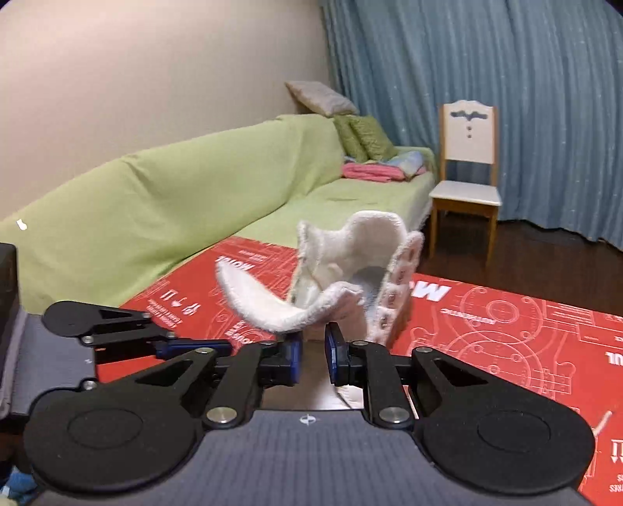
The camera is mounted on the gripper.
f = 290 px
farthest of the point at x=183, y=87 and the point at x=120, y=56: The point at x=183, y=87.
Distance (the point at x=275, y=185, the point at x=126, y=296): 0.929 m.
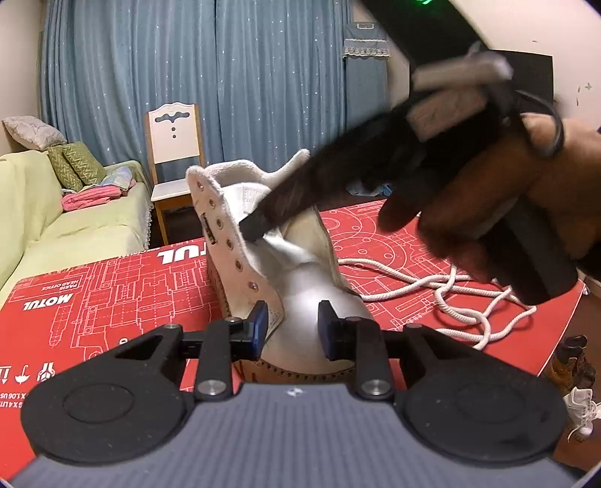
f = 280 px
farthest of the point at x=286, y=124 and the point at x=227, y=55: The point at x=286, y=124.
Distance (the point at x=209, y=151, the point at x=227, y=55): 0.880 m.
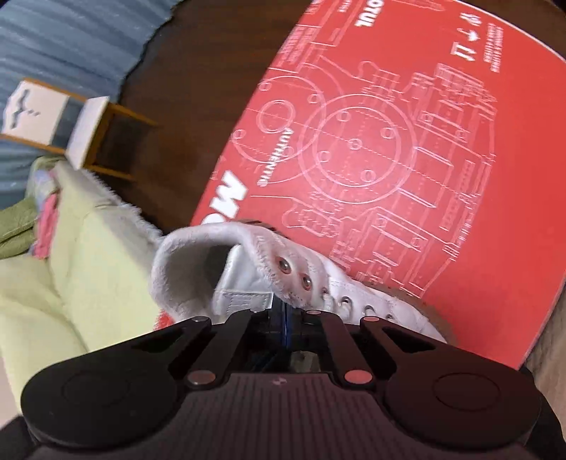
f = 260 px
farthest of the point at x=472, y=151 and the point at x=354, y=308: The point at x=472, y=151.
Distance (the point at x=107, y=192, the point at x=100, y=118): 0.425 m.
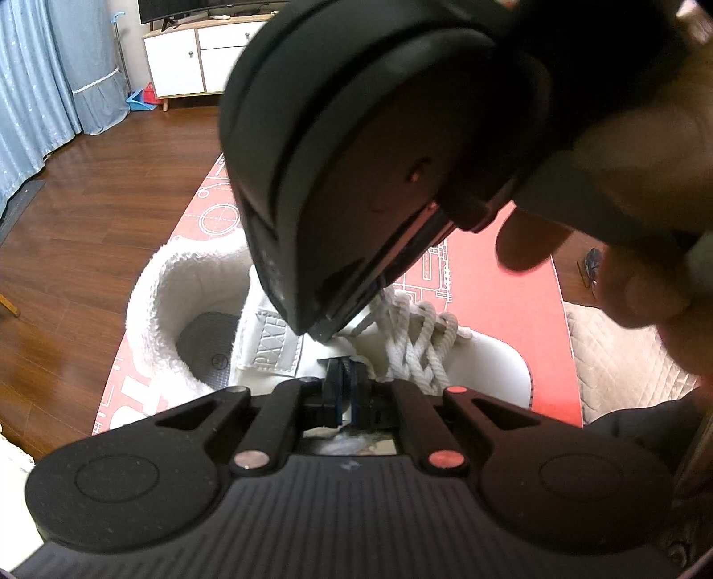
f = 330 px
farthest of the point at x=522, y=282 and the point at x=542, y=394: The point at x=522, y=282.
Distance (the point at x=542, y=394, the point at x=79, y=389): 1.218 m.
